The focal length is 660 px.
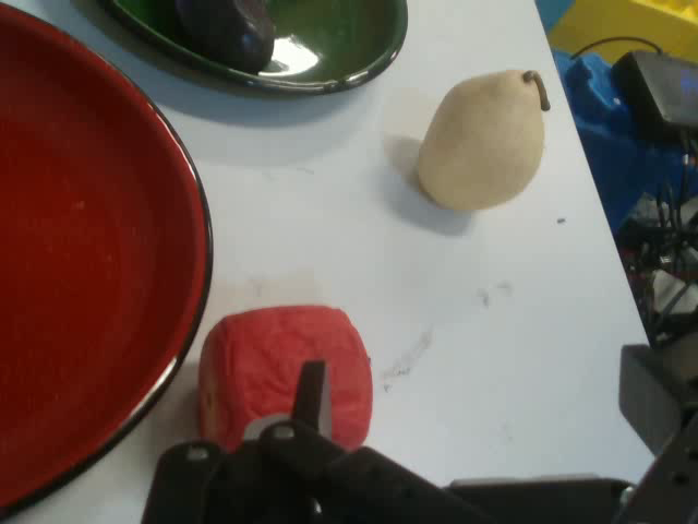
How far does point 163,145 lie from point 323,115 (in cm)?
13.5

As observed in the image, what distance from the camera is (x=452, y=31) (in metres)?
0.532

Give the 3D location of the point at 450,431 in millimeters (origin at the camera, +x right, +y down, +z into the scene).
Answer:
(52, 88, 343)

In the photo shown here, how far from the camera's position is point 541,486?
11.1 cm

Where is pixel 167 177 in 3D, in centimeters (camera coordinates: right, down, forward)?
(-8.5, -3.9, 30.9)

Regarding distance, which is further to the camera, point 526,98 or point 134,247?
point 526,98

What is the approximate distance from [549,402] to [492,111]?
168 millimetres

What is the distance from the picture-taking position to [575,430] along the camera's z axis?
38.1cm

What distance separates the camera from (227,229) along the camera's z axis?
34.4 cm

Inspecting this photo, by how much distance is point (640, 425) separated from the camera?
0.161 metres

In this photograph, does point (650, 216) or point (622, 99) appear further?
point (622, 99)

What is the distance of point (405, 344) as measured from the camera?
357mm

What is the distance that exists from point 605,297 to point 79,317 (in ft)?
1.095

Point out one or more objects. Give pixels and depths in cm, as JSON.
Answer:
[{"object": "red fruit", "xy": [273, 366], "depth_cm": 24.8}]

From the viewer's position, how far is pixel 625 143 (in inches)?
41.18

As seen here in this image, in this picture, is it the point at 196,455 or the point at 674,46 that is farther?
the point at 674,46

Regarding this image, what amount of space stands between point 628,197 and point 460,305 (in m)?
0.868

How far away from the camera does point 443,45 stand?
1.694 ft
